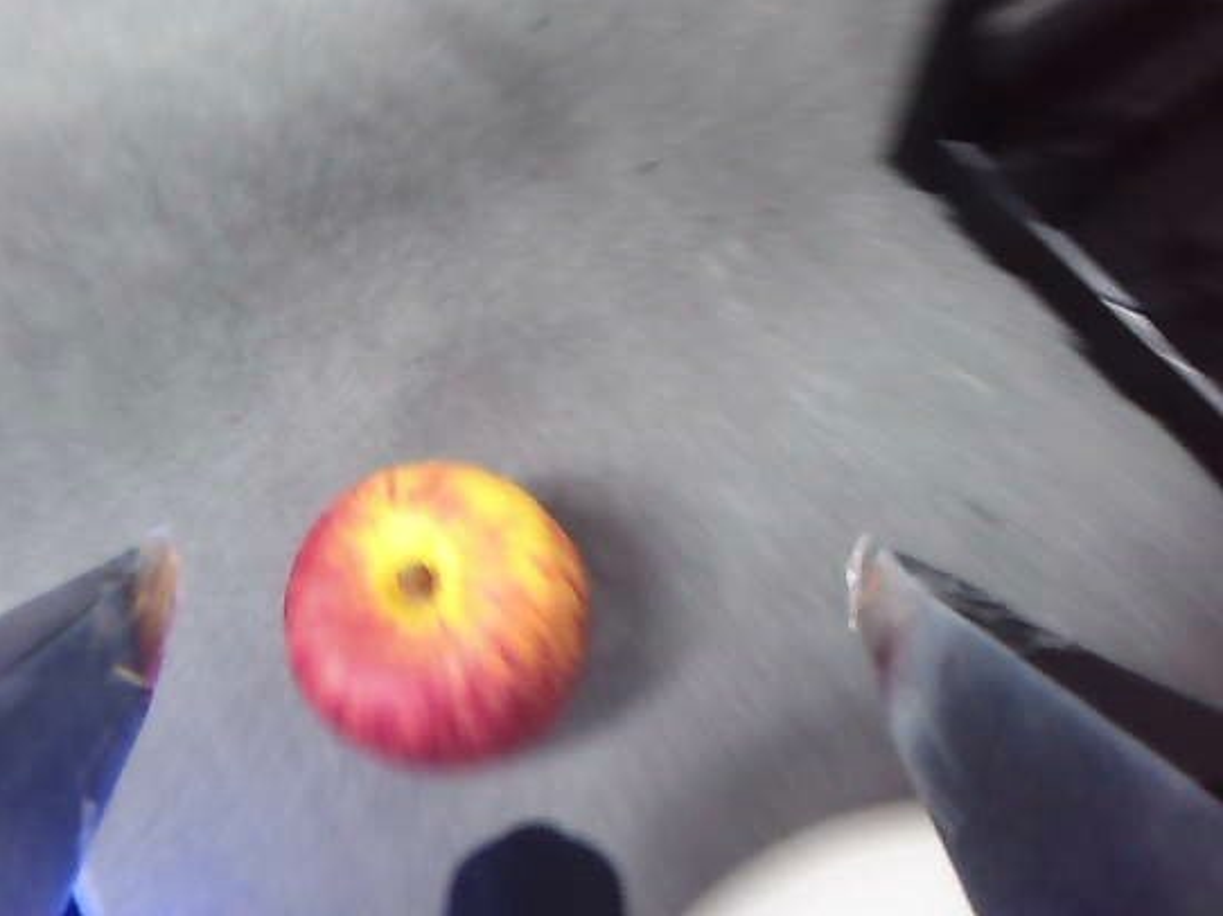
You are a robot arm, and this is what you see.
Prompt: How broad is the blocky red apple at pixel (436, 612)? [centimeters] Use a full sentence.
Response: To grasp the blocky red apple at pixel (436, 612), the gripper must open about 7.0 cm.

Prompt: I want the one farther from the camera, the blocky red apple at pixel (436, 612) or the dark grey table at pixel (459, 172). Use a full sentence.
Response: From the camera's viewpoint, the farther of the blocky red apple at pixel (436, 612) and the dark grey table at pixel (459, 172) is the dark grey table.

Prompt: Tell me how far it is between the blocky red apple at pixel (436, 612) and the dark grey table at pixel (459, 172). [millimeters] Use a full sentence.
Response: Going straight from the blocky red apple at pixel (436, 612) to the dark grey table at pixel (459, 172) covers 179 mm.

